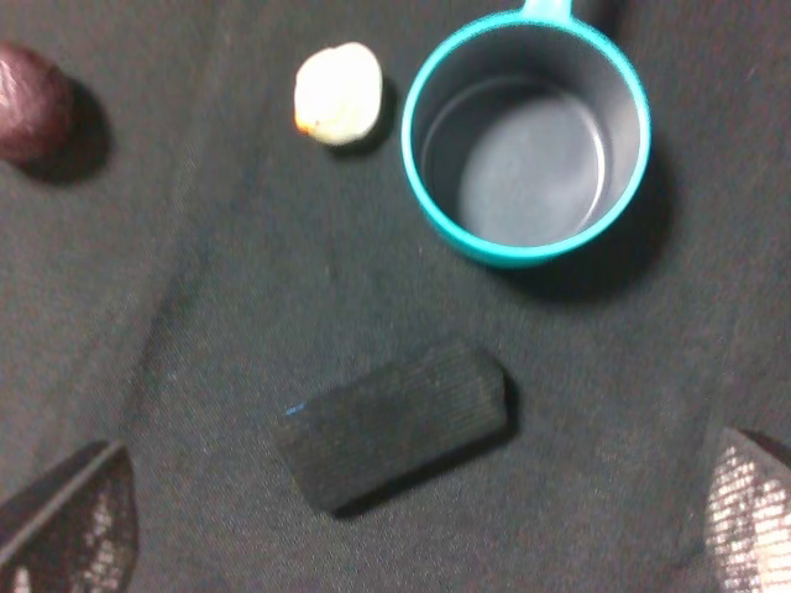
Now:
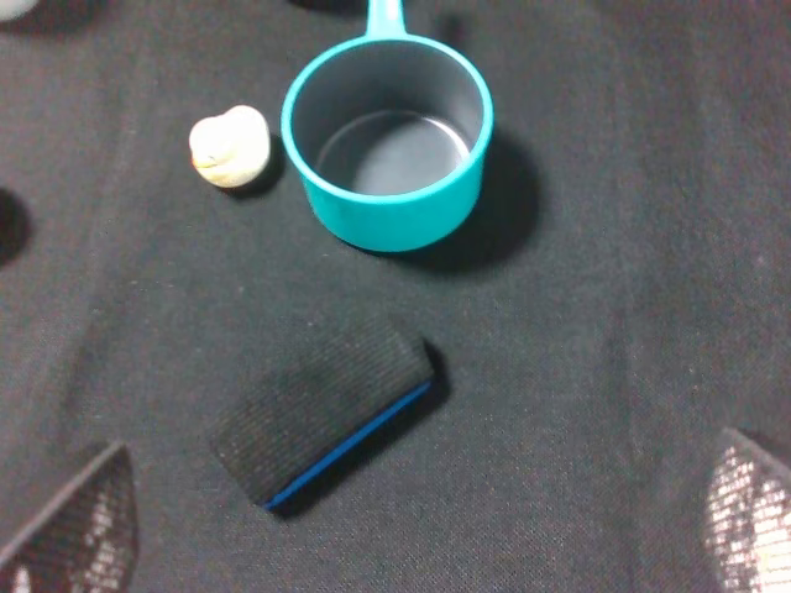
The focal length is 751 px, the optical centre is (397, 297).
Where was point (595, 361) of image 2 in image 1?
[672, 433]
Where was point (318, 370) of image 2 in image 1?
[394, 402]
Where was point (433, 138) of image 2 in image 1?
[571, 132]
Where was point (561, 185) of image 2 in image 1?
[698, 223]
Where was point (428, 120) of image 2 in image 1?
[569, 101]
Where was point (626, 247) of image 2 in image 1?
[744, 315]
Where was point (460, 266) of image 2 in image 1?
[561, 295]
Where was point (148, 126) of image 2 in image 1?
[249, 37]
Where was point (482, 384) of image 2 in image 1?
[552, 431]
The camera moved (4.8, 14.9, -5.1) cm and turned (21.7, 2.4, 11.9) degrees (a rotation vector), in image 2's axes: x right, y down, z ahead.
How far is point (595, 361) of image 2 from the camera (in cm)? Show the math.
Match in image 1: (672, 433)
Lens distortion: small
With the camera's turn undone = (672, 433) rotated by (-21.7, -2.4, -11.9) degrees = (729, 688)
Parallax in y = 688 − 361 = 327 px
Pixels from centre = 688 − 297 = 391 px
Depth = (focal length × move down − pixels from centre × move ahead) ÷ parallax = (751 × 14.9 − 391 × (-5.1)) ÷ 327 = (11189.9 − (-1994.1)) ÷ 327 = 13184 ÷ 327 = 40.3 cm
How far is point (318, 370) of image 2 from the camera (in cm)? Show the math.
Match in image 1: (394, 402)
Lens distortion: small
With the camera's turn undone = (394, 402) rotated by (-21.7, -2.4, -11.9) degrees = (417, 724)
Parallax in y = 724 − 370 = 354 px
Pixels from centre = 724 − 297 = 427 px
Depth = (focal length × move down − pixels from centre × move ahead) ÷ parallax = (751 × 14.9 − 427 × (-5.1)) ÷ 354 = (11189.9 − (-2177.7)) ÷ 354 = 13367.6 ÷ 354 = 37.8 cm
